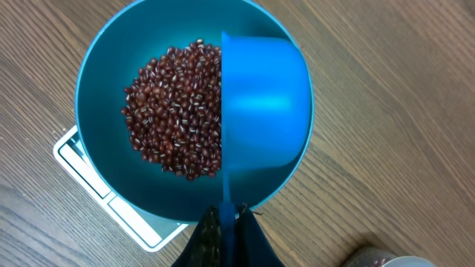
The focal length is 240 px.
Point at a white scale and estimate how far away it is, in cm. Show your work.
Position in the image: (152, 231)
Endpoints: (58, 142), (169, 240)
Span in the image = sqrt((169 - 58)**2 + (240 - 142)**2) = 148 px
Physical span ~ 15.2 cm
Distance from the camera = focal length * physical span / span in the image = 240 * 15.2 / 148 = 24.6 cm
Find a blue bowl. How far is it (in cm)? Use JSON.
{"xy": [156, 24], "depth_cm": 19.1}
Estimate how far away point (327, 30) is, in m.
0.284
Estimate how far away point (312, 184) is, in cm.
28.4
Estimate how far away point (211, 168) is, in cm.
21.9
